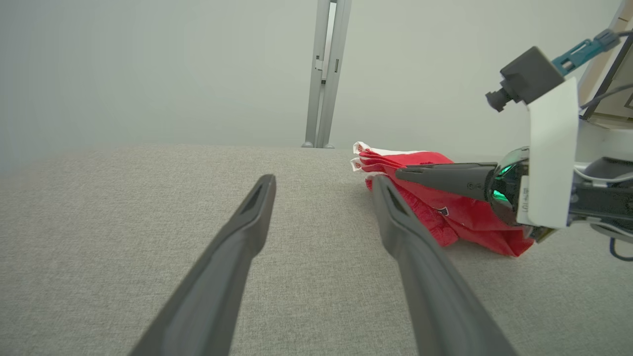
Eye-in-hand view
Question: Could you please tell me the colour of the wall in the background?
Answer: Pale greyish white

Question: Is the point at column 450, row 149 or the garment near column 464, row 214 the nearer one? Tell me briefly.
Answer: The garment near column 464, row 214, I think.

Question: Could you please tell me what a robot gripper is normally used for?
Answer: It is used for grasping and moving objects.

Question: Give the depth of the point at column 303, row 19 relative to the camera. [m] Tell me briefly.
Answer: Roughly 0.624 meters from the viewpoint.

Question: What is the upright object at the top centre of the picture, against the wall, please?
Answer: A grey metal post

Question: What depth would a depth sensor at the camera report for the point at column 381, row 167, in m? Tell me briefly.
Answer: 0.291 meters.

